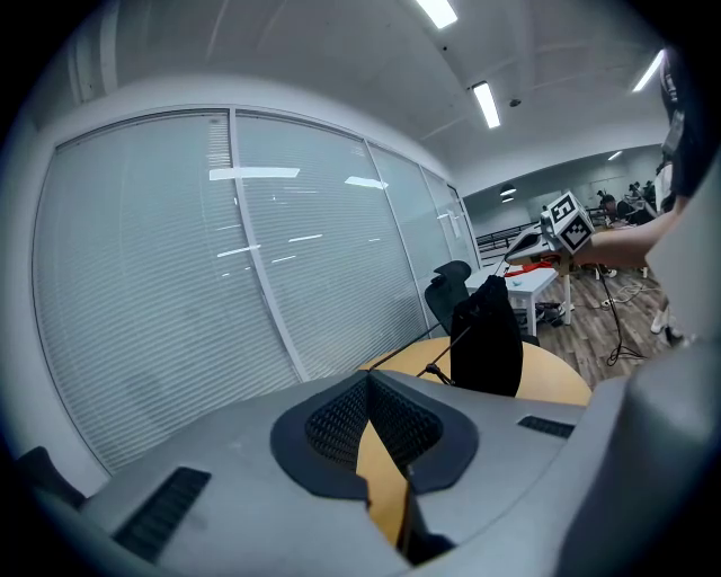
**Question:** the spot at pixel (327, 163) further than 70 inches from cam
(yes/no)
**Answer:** No

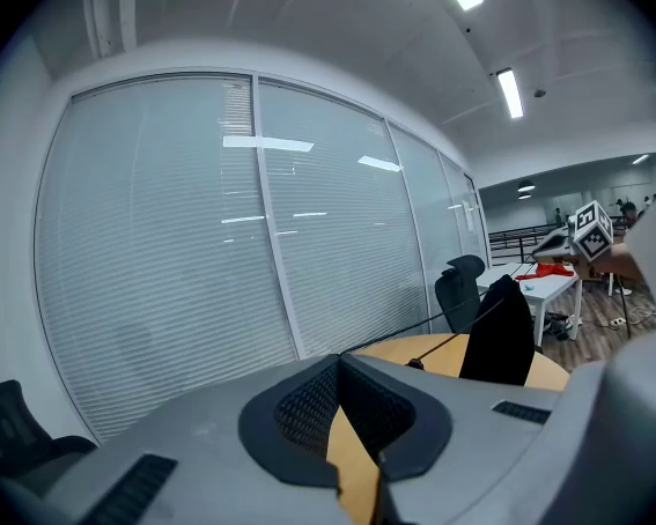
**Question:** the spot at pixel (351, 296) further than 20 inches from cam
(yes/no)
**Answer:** Yes

